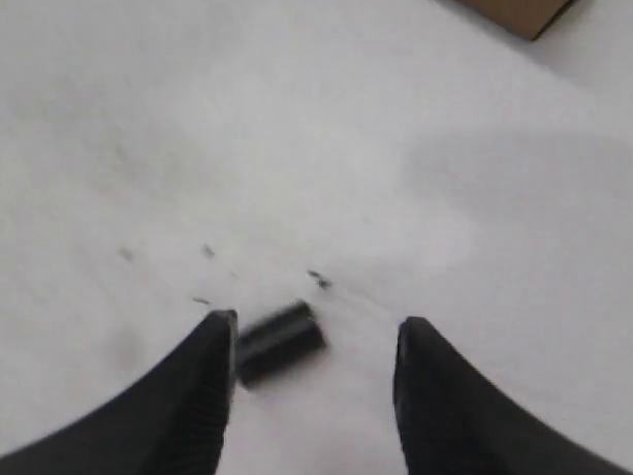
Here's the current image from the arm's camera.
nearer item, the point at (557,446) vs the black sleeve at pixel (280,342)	the point at (557,446)
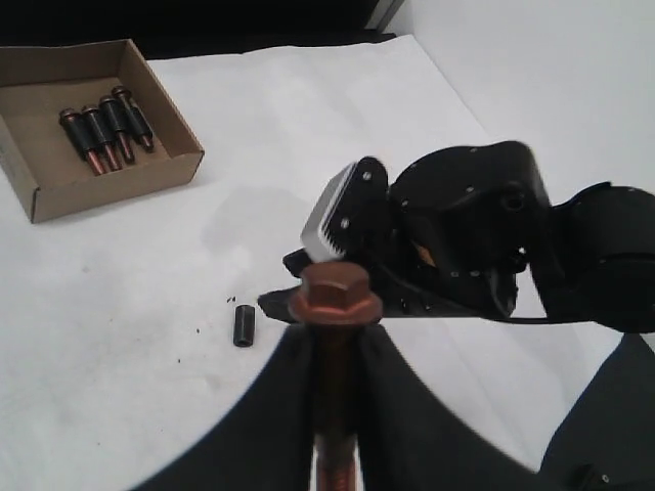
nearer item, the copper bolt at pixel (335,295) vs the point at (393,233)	the copper bolt at pixel (335,295)
